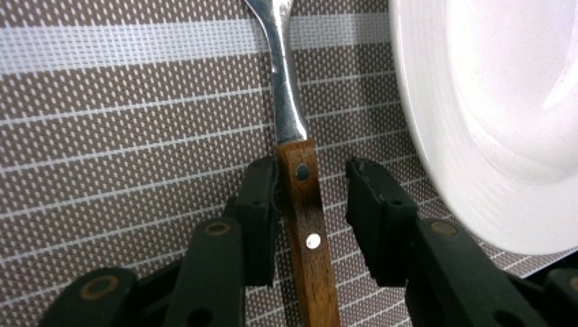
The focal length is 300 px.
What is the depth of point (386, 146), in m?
0.13
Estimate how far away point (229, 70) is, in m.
0.10
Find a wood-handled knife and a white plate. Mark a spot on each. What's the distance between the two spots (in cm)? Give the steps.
Wood-handled knife: pixel (296, 151), depth ≈ 8.8 cm
White plate: pixel (487, 52), depth ≈ 13.3 cm
Offset in the image plane ≈ 10.0 cm
Depth offset = 13.3 − 8.8 = 4.5 cm
Total distance = √(offset in the image plane² + depth offset²) = √(10.0² + 4.5²) = 11.0 cm
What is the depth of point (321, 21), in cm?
10.7
